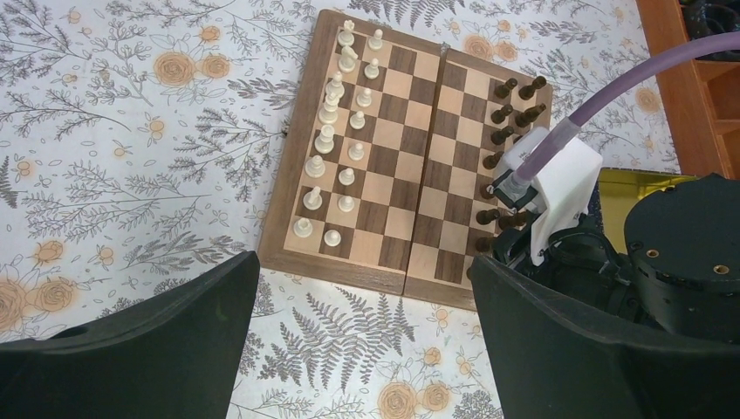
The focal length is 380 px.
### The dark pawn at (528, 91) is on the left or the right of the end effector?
Right.

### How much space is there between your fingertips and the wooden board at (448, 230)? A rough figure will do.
~26 cm.

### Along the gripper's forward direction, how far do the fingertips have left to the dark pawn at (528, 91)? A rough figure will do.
~31 cm.

